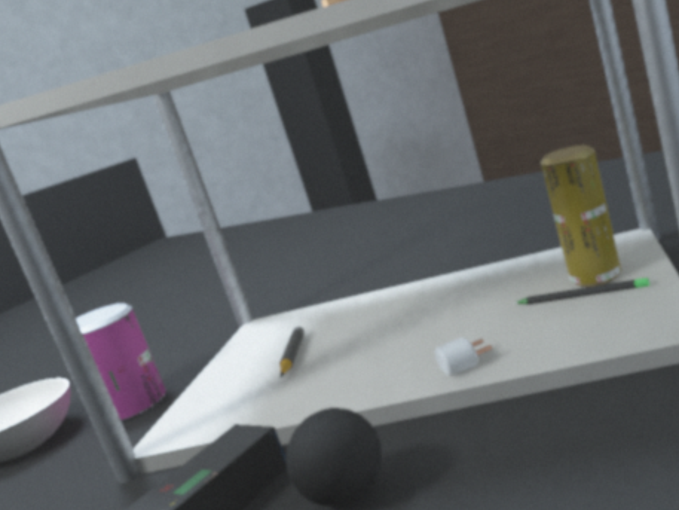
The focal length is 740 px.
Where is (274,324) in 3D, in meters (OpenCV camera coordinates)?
(-0.077, 0.085, 0.932)

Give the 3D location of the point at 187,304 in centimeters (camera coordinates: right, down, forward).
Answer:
(-23.7, 7.8, 123.8)

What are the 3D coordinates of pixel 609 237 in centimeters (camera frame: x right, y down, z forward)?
(26.4, -1.7, 70.0)

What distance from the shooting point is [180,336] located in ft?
3.519

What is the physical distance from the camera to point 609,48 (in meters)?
0.768

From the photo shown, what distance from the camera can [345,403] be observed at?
652 mm

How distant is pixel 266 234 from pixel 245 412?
0.923m

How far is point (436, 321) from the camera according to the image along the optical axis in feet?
2.504

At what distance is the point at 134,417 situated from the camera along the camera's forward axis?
0.830m

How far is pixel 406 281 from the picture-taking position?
0.980m

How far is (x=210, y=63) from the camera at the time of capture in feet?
1.856

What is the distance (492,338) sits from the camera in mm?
677

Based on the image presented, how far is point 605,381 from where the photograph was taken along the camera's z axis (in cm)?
56.6

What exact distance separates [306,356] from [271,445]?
19.7 centimetres
